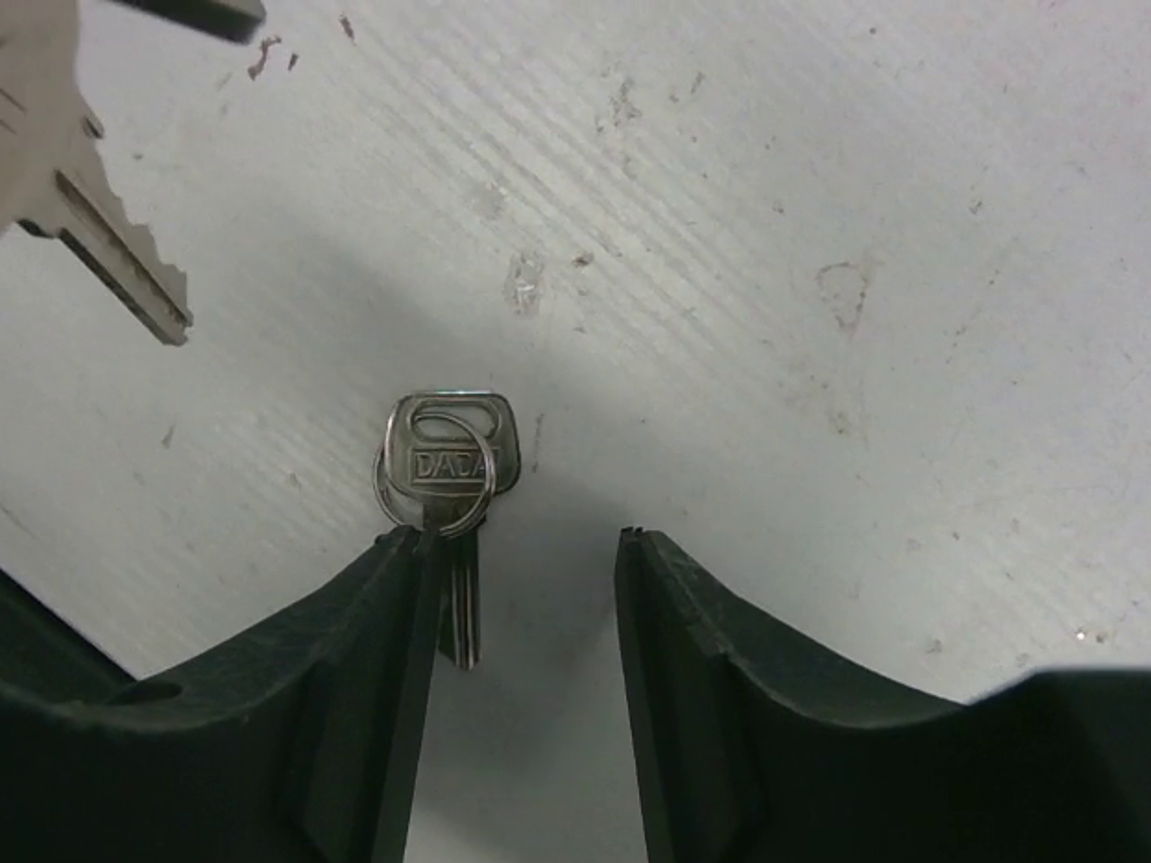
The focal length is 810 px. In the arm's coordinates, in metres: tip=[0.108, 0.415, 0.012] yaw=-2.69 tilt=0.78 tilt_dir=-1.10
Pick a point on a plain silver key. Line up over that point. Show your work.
Plain silver key: pixel (449, 464)
Where the gripper would land: (527, 536)
Offset right in the image ≈ -0.014 m
Offset up in the image ≈ 0.014 m
Image right, in the arm's axes = (cos(yaw), sin(yaw)) = (cos(-2.69), sin(-2.69)) = (-0.900, -0.436)
Image up, in the arm's axes = (-sin(yaw), cos(yaw)) = (0.436, -0.900)
Move = offset right × image right + offset up × image up = -0.014 × (-0.900, -0.436) + 0.014 × (0.436, -0.900) = (0.019, -0.006) m
Target = tip + move = (0.108, 0.415) + (0.019, -0.006) = (0.127, 0.409) m
Distance to move = √(0.019² + (-0.006)²) = 0.01992 m
Already lined up (within 0.02 m)? 0.01992 < 0.02, so yes
